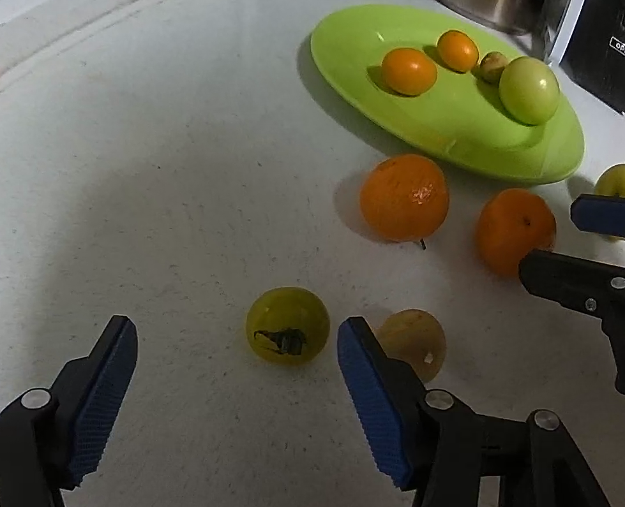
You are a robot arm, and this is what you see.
distance from camera to pixel (493, 406)? A rough figure will do. Answer in a sentence.
=> I'd say 147 millimetres.
distance from camera to pixel (38, 496)? A rough figure will do. Answer in a sentence.
=> I'd say 43 millimetres.
distance from camera to pixel (394, 402)? A rough figure will do. Answer in a sentence.
=> I'd say 82 millimetres.
distance from camera to pixel (132, 425)? A rough figure will do. Answer in a sentence.
=> I'd say 124 millimetres.
distance from camera to pixel (360, 347)? A rough figure will do. Answer in a sentence.
=> I'd say 104 millimetres.
distance from camera to pixel (240, 25)? A rough figure will do. Answer in a sentence.
=> I'd say 287 millimetres.
How much distance separates the camera from pixel (512, 66)? A rough figure will do. Answer in a sentence.
=> I'd say 232 millimetres.
